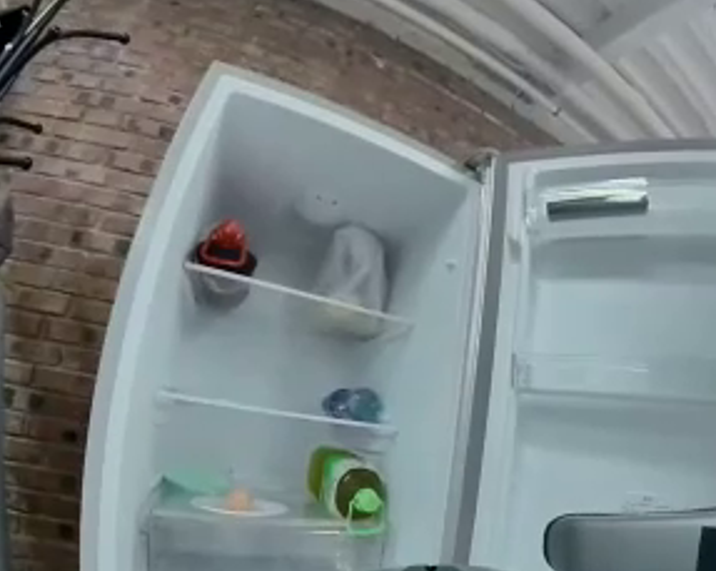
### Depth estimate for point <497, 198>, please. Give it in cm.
57.6

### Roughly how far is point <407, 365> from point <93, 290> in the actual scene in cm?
82.6

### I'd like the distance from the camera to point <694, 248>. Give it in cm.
36.5

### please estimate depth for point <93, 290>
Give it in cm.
92.1

